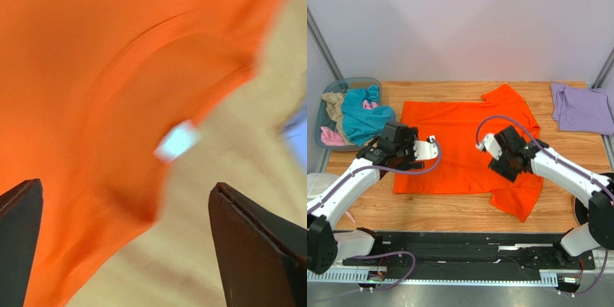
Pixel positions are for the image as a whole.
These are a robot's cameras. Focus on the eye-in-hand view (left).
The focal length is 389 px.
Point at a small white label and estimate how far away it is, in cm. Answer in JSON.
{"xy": [178, 140], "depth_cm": 30.4}
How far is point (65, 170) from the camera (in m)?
0.27
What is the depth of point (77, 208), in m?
0.28
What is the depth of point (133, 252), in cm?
32.2
